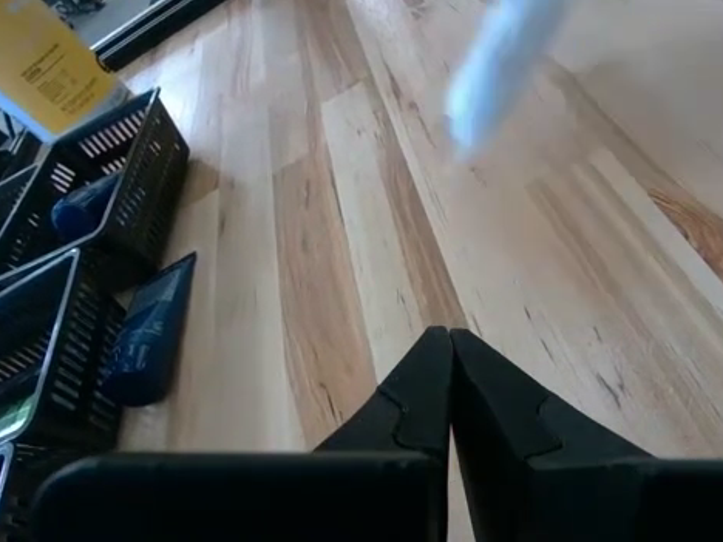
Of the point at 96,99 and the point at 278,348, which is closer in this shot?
the point at 278,348

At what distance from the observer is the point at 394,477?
34 mm

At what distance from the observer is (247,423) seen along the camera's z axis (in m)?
0.23

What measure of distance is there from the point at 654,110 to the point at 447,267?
4.66 inches

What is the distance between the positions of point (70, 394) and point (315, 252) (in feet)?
0.44

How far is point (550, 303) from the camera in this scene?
19.0 centimetres

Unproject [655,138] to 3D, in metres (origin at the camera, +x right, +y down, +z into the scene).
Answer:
(0.128, -0.058, 0.207)

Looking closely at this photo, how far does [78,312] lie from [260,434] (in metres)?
0.12

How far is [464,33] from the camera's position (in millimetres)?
328

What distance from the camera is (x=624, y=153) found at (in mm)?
211

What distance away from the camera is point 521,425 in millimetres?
63

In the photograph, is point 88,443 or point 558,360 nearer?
point 558,360

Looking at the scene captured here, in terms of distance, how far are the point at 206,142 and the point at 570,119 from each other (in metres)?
0.30

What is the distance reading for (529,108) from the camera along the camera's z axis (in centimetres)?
25.7

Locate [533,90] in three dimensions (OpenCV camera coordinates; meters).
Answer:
(0.093, -0.098, 0.263)

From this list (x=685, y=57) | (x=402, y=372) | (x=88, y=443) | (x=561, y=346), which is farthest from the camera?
(x=88, y=443)

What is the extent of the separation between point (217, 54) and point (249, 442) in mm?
440

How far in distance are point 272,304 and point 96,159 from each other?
253mm

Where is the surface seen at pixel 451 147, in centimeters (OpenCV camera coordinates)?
(5.0, -6.7, 27.0)

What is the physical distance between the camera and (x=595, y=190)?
0.684 ft

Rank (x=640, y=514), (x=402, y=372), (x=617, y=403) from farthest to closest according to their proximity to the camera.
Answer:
(x=617, y=403), (x=402, y=372), (x=640, y=514)

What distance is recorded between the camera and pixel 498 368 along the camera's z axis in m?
0.08

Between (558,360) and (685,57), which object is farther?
(685,57)
